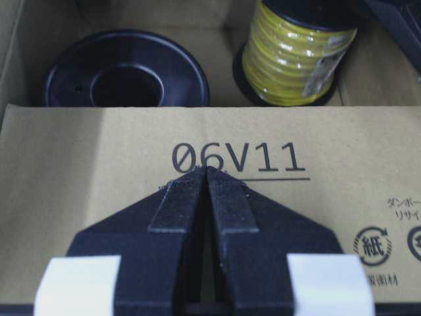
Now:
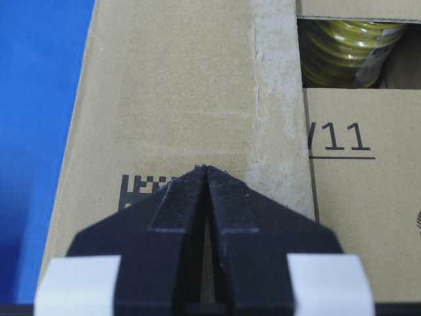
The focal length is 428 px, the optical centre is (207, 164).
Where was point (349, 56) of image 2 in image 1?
[297, 65]
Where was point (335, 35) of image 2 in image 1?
[282, 44]
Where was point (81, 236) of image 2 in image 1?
on the gripper
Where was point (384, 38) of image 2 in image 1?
[331, 46]
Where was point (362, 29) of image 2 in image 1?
[308, 37]
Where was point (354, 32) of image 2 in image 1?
[301, 41]
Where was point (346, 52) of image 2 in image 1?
[294, 61]
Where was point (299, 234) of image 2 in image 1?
on the gripper
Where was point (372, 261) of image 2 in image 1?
hidden
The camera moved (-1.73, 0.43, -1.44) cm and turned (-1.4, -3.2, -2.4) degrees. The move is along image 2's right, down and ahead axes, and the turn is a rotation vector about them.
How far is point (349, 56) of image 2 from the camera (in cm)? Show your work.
In image 1: (297, 65)
Lens distortion: small
With the camera's turn undone = (297, 65) rotated by (1.4, 3.2, 2.4) degrees = (327, 57)
Parallax in x = 327 − 349 = -22 px
Pixels from centre = 327 − 207 = 120 px
Depth = (focal length × move right − pixels from centre × move ahead) ÷ parallax = (428 × (-1.73) − 120 × (-1.44)) ÷ (-22) = (-740.44 − (-172.8)) ÷ (-22) = -567.64 ÷ (-22) = 25.8 cm
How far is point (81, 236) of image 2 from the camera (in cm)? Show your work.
In image 1: it moves with the camera, so can't triangulate
Estimated depth ≈ 9.5 cm
